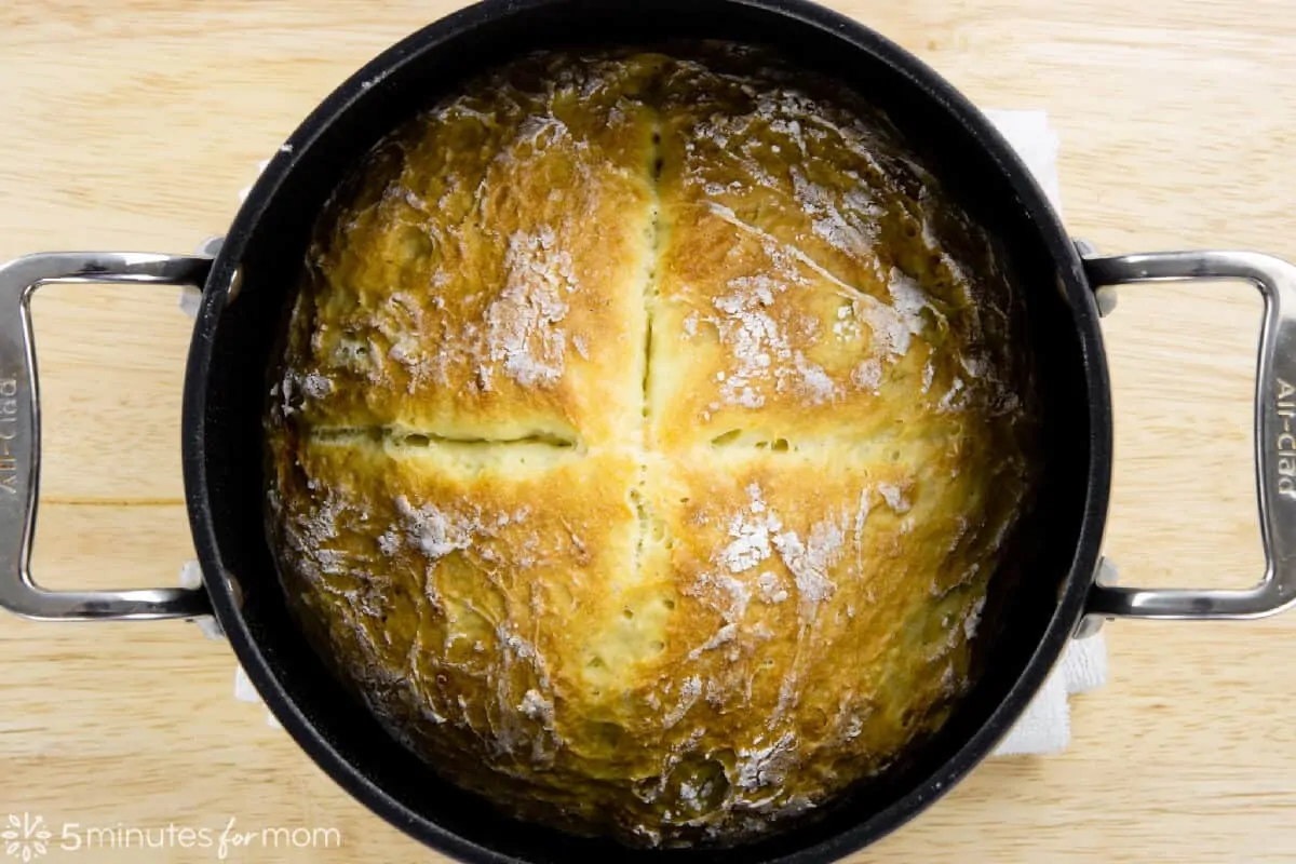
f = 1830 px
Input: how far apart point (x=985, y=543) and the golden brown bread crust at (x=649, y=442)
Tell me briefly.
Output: Straight-line distance, point (x=985, y=543) to the golden brown bread crust at (x=649, y=442): 0.106 metres.
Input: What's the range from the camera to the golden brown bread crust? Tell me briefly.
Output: In this image, the depth of the golden brown bread crust is roughly 0.497 metres.
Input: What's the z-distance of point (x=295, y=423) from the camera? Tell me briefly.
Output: In this image, the depth of point (x=295, y=423) is roughly 0.536 metres.
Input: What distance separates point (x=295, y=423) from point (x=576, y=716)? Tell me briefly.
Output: Straight-line distance, point (x=295, y=423) to point (x=576, y=716): 0.119 metres.
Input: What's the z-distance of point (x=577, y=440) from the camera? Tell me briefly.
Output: Measured from the camera, point (x=577, y=440) is 0.501 metres away.
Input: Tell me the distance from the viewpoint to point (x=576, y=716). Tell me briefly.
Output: The camera sees point (x=576, y=716) at a depth of 0.514 metres.
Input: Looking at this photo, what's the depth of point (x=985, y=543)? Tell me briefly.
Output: In camera coordinates, point (x=985, y=543) has a depth of 0.528 metres.
